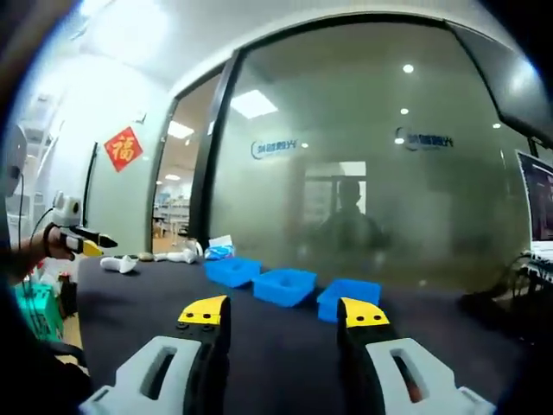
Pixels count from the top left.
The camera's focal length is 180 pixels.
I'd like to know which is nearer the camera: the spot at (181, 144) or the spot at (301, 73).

spot at (301, 73)

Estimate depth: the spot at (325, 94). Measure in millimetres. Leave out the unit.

676

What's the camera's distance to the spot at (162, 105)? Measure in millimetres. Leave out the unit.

1364

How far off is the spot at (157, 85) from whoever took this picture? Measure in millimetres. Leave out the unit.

1244

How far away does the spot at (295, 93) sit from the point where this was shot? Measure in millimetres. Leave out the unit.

749

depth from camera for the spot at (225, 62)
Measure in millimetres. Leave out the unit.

1112

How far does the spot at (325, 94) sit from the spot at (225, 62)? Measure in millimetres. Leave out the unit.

1118

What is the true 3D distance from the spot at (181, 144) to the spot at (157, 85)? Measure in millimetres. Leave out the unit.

881

